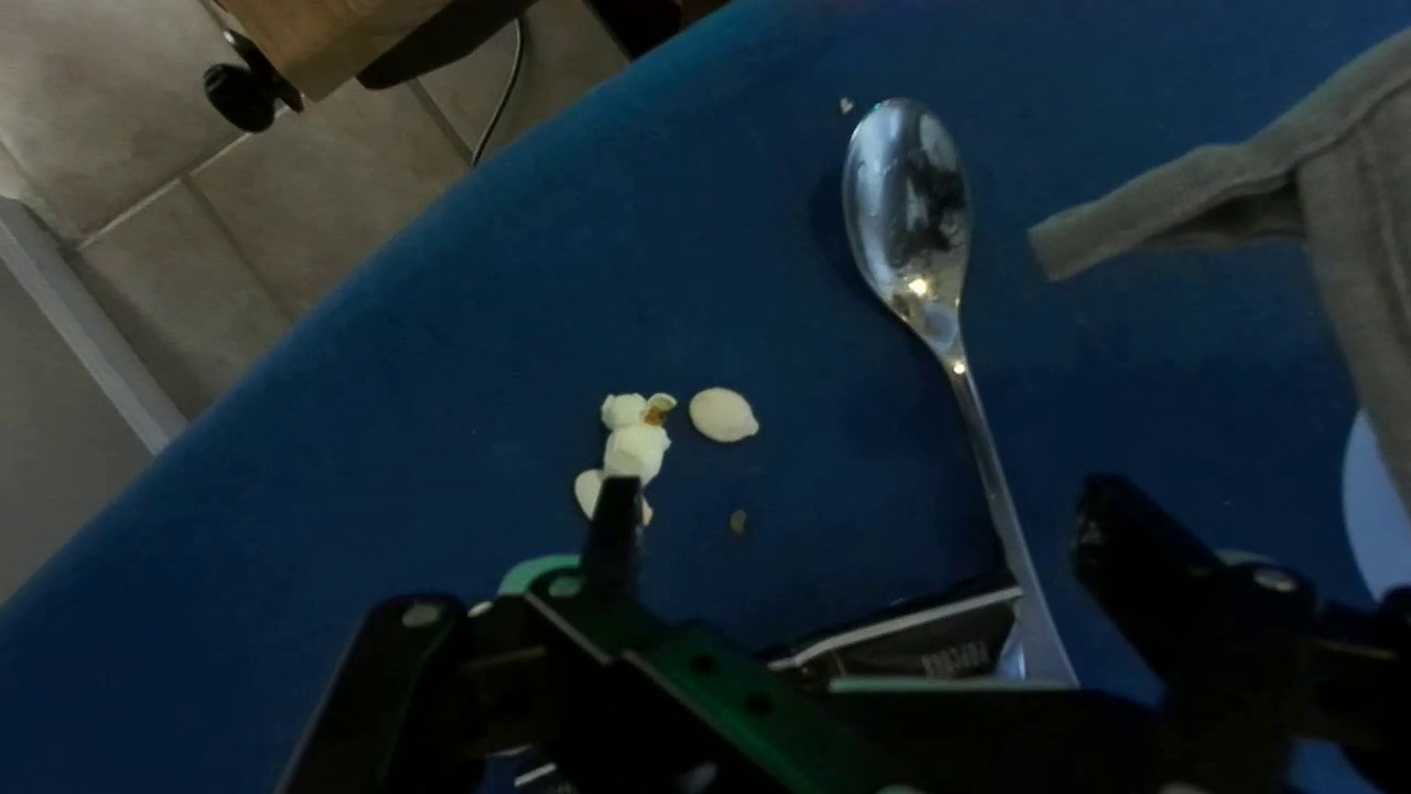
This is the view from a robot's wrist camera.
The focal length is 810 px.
Query: How wide is the loose seed where the fingers would close on it? Tell me briefly.
Result: Something like 1.5 centimetres.
Query: Give the depth of the loose seed relative to the camera. Tell me briefly.
Result: 20.5 centimetres from the camera.
